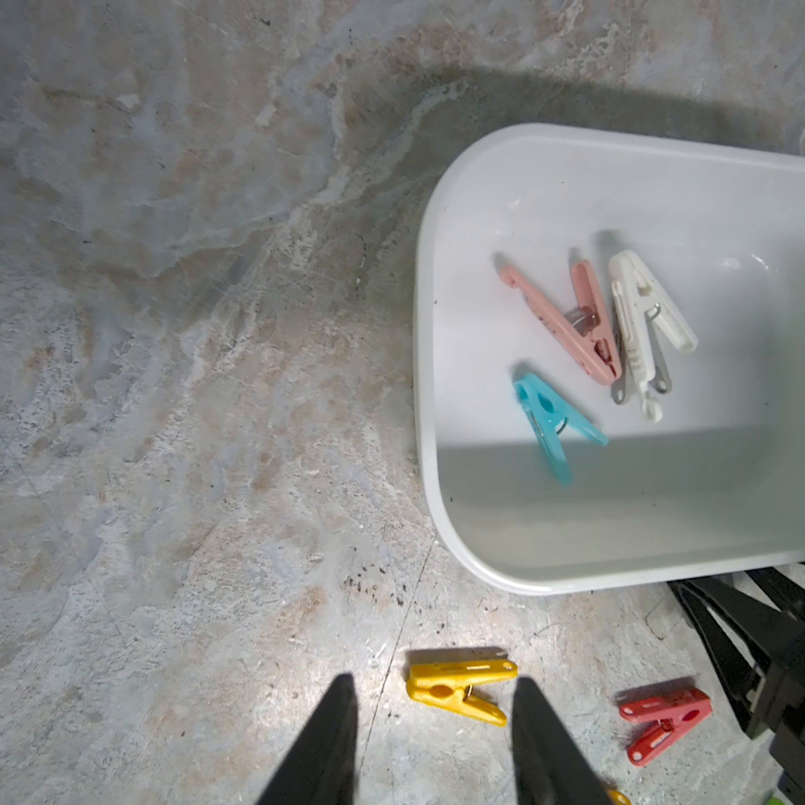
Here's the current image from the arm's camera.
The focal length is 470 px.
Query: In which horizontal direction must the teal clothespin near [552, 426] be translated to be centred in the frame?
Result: Left
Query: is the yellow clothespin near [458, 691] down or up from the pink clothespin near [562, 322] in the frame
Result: Down
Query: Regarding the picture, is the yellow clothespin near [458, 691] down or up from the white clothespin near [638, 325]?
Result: Down
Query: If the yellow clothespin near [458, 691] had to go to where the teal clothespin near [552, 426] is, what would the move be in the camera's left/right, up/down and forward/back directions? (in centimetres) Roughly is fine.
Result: Right 5 cm, up 13 cm, forward 0 cm
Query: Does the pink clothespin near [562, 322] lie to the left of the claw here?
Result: No
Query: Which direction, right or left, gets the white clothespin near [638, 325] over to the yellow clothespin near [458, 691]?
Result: Left
